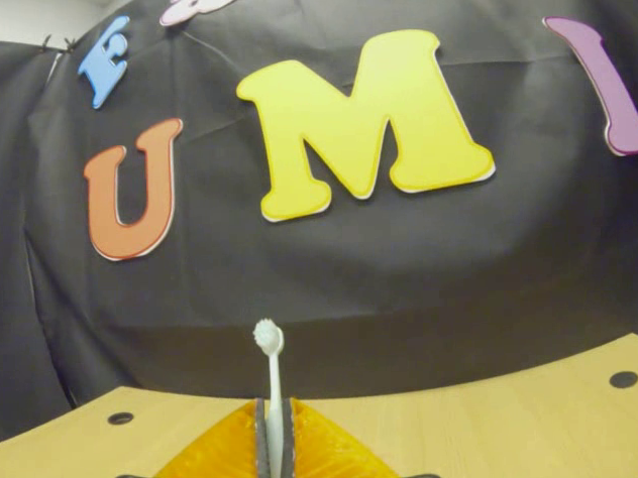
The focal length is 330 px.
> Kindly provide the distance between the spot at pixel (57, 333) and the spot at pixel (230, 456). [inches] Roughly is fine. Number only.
37
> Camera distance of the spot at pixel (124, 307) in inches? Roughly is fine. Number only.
23
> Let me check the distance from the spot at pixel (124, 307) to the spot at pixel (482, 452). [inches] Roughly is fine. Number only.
28
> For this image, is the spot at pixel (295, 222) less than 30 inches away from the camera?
yes
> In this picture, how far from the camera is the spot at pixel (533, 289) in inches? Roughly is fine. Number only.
16
